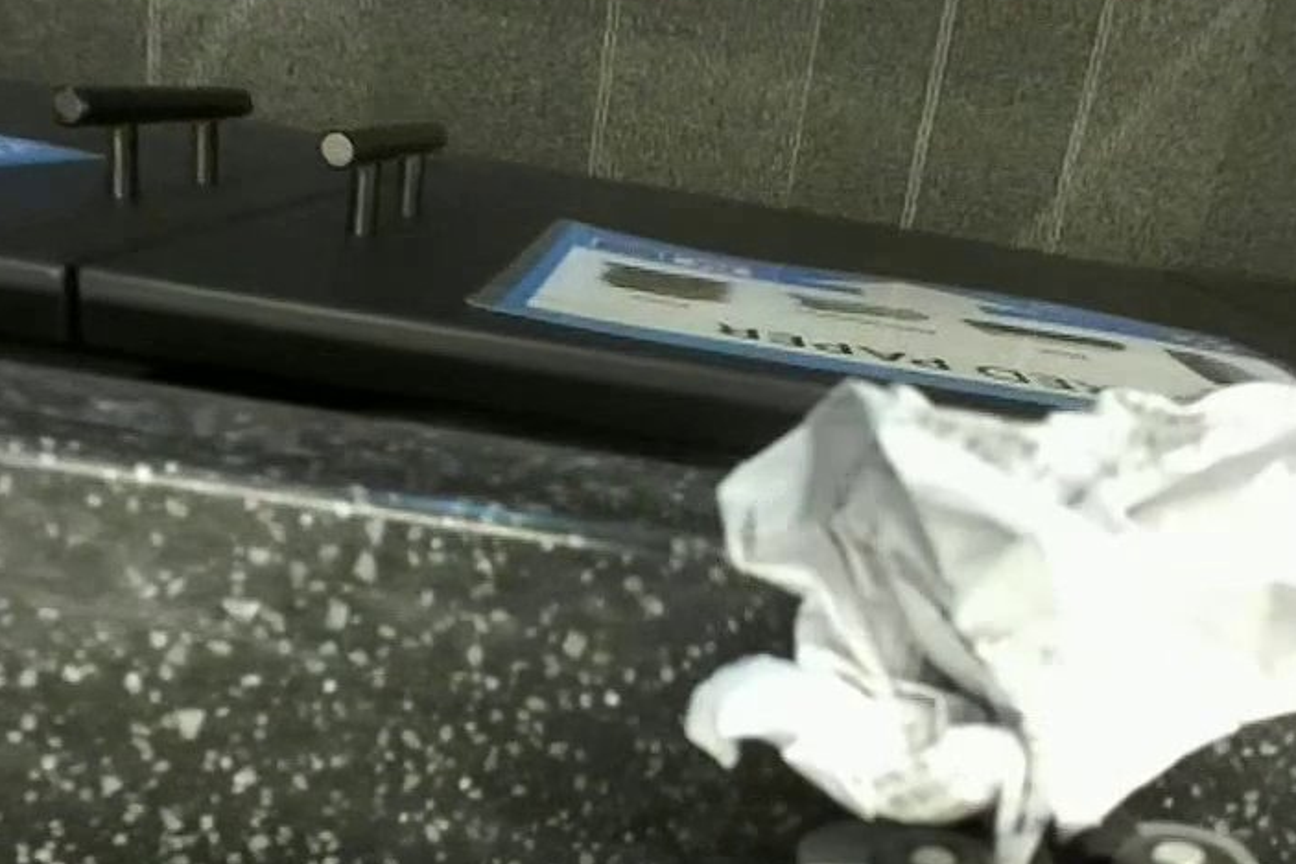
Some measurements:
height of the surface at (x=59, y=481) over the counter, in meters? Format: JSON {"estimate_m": 0.000}
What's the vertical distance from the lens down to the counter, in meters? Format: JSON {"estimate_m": 0.158}
